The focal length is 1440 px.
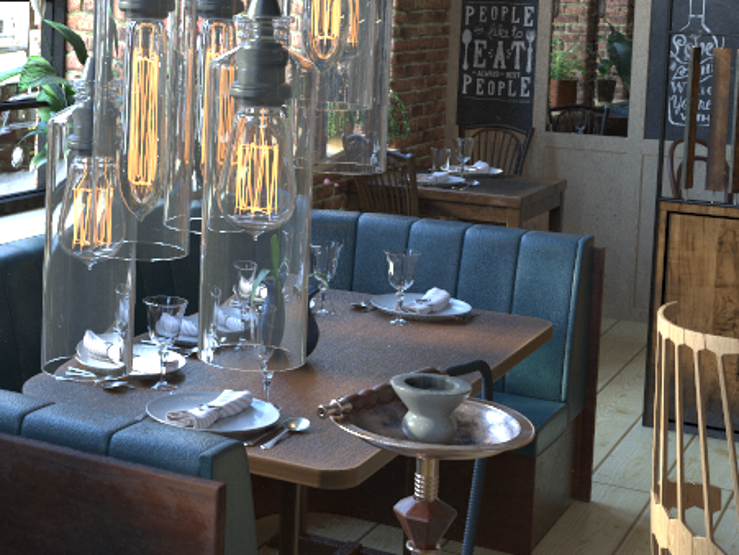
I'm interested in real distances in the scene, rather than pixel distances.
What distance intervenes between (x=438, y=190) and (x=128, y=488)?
4.04 metres

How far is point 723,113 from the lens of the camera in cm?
536

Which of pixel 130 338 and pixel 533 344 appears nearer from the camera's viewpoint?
pixel 130 338

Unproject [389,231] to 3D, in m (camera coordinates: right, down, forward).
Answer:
(0.06, -0.15, 4.68)

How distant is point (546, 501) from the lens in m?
4.41

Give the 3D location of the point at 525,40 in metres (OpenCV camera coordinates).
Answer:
(0.76, -1.17, 7.33)

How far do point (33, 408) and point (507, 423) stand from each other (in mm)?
1319

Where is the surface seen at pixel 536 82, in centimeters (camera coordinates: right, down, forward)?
(81, -96, 734)

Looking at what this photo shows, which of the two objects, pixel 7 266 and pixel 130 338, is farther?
pixel 7 266

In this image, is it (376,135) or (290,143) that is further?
(376,135)

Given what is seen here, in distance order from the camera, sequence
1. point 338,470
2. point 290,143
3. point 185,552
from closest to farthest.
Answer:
point 290,143 → point 185,552 → point 338,470

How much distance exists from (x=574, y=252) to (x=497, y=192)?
68.6 inches

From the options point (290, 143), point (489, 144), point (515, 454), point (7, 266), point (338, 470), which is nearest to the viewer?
point (290, 143)

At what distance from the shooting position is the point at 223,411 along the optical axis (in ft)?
9.79

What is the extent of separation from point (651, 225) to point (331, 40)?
632 cm

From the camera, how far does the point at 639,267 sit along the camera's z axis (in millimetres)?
7334

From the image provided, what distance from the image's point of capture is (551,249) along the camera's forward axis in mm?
4507

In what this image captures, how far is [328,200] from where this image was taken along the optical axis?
618cm

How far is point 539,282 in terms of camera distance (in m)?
4.51

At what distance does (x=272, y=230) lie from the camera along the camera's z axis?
1014 mm

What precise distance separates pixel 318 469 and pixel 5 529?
24.6 inches

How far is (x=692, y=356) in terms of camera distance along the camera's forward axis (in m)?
5.53

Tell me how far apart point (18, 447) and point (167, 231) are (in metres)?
1.35
